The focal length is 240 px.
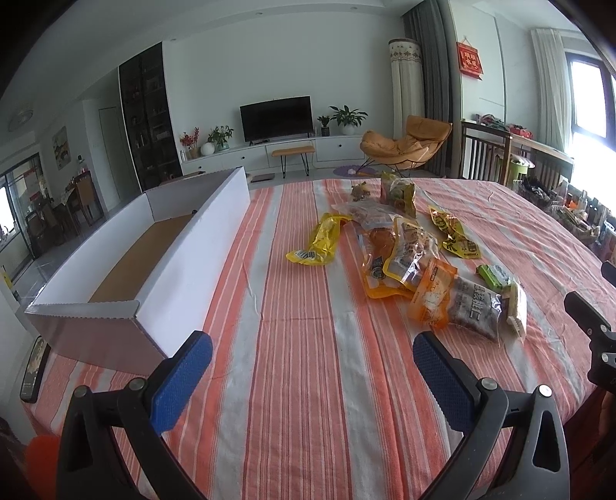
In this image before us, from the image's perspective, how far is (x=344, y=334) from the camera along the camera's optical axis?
23.8 centimetres

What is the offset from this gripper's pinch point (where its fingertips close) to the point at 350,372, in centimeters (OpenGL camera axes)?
(3.6, -6.5, -7.1)

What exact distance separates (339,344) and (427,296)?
0.112 meters

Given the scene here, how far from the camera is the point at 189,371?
0.082 m

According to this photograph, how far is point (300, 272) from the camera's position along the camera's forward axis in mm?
331

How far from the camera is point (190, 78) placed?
80.75 inches

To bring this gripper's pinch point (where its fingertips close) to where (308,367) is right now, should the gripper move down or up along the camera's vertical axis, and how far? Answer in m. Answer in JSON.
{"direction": "down", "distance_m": 0.064}

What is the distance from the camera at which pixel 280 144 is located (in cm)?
255.7

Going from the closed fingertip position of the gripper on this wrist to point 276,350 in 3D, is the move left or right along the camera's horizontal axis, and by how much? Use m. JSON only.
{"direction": "left", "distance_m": 0.035}

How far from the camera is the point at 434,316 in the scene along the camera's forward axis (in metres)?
0.222

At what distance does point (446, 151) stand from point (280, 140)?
195.2 cm

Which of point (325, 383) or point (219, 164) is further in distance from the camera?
point (219, 164)

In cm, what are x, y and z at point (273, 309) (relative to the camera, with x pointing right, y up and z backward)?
(-4.5, -5.4, -27.7)

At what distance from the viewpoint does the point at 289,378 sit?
0.202 meters

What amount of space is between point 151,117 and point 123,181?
59.40 inches

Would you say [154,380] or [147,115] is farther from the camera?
[147,115]

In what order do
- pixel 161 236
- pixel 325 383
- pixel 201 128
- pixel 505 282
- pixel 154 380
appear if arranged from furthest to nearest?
pixel 201 128
pixel 161 236
pixel 505 282
pixel 325 383
pixel 154 380

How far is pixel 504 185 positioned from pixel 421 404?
216.0cm

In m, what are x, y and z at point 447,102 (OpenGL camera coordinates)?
(1.430, 1.713, -1.753)

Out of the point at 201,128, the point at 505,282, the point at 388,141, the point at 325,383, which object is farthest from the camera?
the point at 201,128

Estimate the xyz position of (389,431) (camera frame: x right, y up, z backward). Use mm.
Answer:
(63, -135, -149)

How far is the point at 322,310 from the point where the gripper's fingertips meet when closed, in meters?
0.140

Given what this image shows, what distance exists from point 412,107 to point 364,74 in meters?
0.751

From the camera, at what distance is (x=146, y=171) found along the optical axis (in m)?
2.607

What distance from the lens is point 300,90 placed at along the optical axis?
2.318m

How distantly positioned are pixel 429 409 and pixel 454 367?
0.424 ft

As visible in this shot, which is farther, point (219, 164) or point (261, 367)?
point (219, 164)
